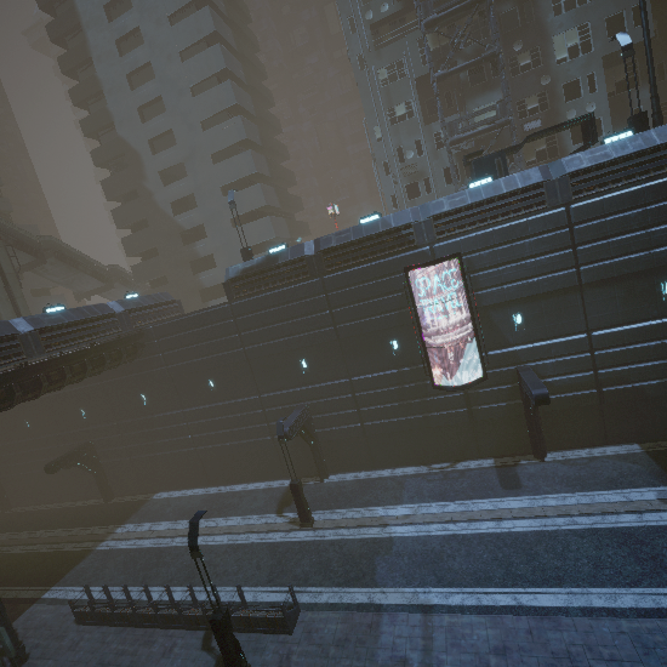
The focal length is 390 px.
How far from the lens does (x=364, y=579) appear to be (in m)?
15.4

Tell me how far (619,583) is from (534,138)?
1988 cm

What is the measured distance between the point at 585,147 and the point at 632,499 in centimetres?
1641

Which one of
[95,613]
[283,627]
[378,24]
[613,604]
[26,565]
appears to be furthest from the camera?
[378,24]

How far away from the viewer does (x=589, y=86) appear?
28.9 m

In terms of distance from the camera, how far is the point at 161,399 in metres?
26.2

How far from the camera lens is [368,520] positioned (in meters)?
18.9

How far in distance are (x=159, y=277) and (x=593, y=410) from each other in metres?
38.6

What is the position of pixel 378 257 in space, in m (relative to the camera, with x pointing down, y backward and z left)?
(-4.01, -21.00, -2.37)

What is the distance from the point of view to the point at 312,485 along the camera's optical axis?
77.0ft

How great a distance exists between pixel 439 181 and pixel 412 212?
12.4 meters

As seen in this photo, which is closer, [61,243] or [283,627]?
[283,627]

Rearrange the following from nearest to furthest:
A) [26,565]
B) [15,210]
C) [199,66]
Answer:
[26,565] → [199,66] → [15,210]

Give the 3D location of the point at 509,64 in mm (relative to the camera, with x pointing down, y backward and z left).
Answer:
(-19597, -29695, -12815)

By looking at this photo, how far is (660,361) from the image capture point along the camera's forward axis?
18.7 m

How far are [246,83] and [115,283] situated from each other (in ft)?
80.5

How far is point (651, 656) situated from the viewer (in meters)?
10.6

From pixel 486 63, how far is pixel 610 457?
26830 mm

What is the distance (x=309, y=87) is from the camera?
6291 centimetres

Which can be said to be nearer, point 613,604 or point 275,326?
point 613,604

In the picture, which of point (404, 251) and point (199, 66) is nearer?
point (404, 251)

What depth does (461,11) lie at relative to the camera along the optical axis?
90.8ft

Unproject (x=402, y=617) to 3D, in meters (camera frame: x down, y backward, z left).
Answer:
(9.87, -13.34, -2.35)
